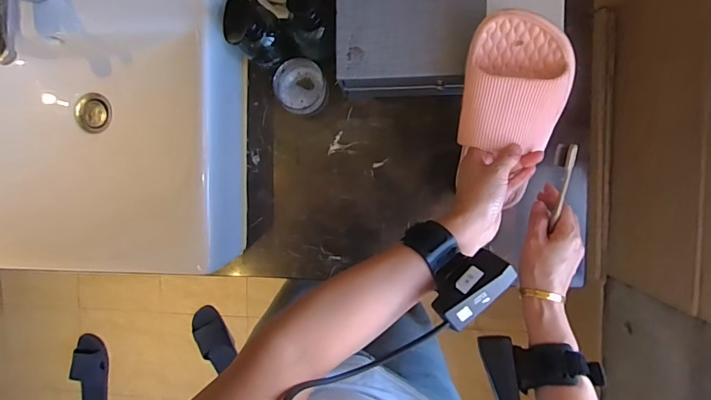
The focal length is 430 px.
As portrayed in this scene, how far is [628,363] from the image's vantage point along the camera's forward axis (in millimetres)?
952

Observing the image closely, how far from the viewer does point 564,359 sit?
411 millimetres

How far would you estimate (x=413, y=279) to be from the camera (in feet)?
1.246

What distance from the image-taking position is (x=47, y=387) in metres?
1.411

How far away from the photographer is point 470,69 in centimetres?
47.3

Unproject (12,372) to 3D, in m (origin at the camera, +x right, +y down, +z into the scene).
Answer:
(-1.205, 0.604, 1.422)

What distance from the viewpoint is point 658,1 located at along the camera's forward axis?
848mm

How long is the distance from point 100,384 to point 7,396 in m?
0.375

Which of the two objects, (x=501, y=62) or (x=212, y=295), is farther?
(x=212, y=295)

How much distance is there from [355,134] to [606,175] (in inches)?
25.03

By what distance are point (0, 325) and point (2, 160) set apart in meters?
1.063

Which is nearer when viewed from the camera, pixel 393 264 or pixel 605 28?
pixel 393 264

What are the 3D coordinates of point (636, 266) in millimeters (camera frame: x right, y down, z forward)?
(556, 132, 907)

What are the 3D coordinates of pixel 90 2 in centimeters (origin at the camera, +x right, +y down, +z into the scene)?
(-34.5, -25.6, 52.5)

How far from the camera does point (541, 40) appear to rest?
1.445 ft

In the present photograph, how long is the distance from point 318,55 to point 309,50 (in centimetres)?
1.5

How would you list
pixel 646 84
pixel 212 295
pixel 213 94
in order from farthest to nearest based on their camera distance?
pixel 212 295
pixel 646 84
pixel 213 94

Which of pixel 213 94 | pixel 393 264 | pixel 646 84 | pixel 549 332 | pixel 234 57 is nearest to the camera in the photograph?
pixel 393 264

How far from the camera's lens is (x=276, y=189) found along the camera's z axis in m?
0.646

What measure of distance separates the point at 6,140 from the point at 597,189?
115.7 cm

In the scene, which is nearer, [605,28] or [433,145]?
[433,145]

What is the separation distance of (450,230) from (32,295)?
1.518 m

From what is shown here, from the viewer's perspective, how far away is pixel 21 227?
773 millimetres
